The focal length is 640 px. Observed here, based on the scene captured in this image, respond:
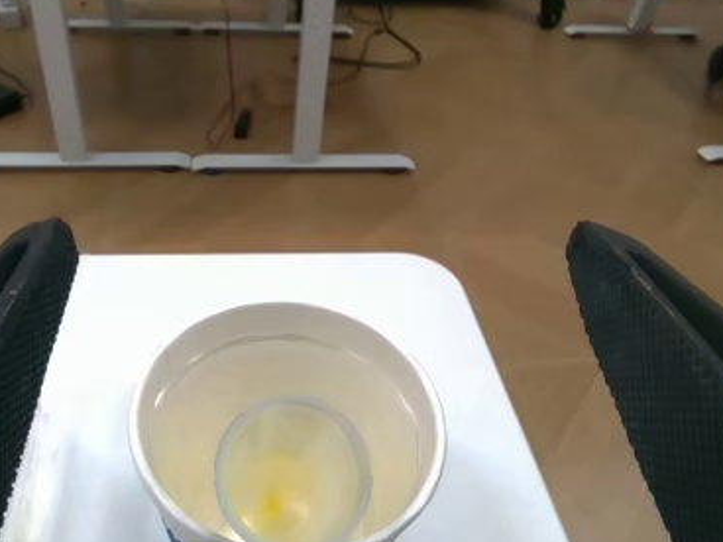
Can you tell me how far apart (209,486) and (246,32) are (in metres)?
2.438

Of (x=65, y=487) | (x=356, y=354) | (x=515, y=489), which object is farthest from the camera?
(x=515, y=489)

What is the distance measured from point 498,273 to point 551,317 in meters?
0.153

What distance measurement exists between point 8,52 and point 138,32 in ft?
1.529

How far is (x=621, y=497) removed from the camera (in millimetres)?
1090

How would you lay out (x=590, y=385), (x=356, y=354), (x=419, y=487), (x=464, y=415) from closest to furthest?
(x=419, y=487) → (x=356, y=354) → (x=464, y=415) → (x=590, y=385)

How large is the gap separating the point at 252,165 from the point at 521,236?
69.1 centimetres

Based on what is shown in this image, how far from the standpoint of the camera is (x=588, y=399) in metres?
1.225

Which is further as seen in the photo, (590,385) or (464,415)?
(590,385)

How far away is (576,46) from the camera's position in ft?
8.403

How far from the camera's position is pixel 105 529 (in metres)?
0.216

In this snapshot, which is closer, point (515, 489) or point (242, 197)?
point (515, 489)

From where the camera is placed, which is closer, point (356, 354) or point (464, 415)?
point (356, 354)

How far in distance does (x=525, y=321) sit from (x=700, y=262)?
52.5 cm

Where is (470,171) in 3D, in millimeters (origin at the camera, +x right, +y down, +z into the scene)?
(289, -271, 1794)

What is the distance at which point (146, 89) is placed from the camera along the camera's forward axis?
194.2cm

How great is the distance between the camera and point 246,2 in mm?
2591

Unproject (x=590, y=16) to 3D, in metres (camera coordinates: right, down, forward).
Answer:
(0.953, -1.075, 2.830)

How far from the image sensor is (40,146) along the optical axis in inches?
63.96

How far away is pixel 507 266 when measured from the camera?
4.928ft

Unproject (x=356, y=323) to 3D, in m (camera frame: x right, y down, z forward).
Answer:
(-0.002, 0.014, 0.180)

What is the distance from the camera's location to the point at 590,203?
1.745 meters

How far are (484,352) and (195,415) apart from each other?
0.177 meters
